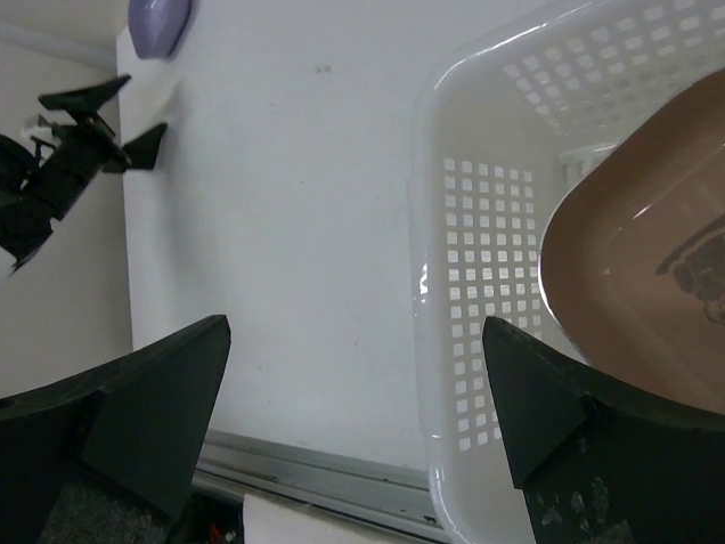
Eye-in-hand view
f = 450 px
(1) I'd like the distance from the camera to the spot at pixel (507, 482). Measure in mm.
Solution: 242 mm
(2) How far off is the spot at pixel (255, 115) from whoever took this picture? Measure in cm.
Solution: 53.0 cm
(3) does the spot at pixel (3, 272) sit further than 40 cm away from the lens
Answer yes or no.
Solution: Yes
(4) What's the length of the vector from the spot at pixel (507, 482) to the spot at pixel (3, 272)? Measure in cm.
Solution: 56.6 cm
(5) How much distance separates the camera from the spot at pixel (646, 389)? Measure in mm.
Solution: 205 mm
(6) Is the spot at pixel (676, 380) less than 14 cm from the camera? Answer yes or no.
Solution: No
